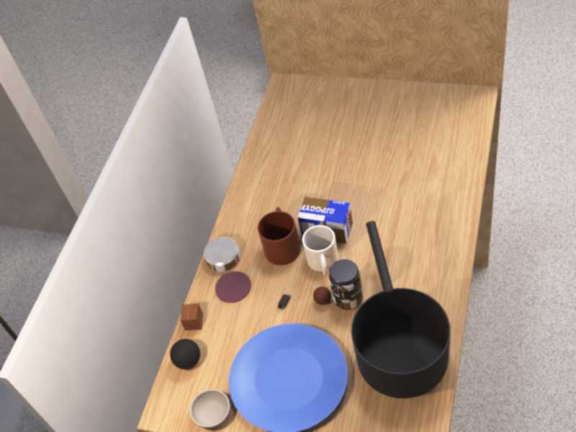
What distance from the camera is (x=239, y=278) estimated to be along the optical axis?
1.90 meters

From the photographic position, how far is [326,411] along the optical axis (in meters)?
1.65

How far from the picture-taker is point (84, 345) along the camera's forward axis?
1.92 metres

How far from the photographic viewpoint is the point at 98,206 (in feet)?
6.26

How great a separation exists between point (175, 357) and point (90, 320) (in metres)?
0.31

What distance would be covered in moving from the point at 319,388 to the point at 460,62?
3.185 ft

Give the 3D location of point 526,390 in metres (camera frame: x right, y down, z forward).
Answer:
(0.754, 0.551, 2.533)

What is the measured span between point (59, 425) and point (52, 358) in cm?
17.6

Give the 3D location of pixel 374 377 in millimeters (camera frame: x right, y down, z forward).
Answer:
(174, 327, 1624)

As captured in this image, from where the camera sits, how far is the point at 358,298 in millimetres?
1781

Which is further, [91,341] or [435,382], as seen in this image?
[91,341]

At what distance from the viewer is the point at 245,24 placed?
389.0 cm

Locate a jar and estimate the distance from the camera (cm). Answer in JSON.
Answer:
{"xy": [345, 284], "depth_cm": 172.3}

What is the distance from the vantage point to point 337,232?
6.209ft

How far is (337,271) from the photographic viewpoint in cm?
173.6

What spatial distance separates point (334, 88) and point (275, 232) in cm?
53.0

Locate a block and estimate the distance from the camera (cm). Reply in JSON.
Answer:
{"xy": [191, 317], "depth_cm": 180.1}

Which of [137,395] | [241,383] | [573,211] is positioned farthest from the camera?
[573,211]

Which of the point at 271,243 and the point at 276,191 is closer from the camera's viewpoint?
the point at 271,243
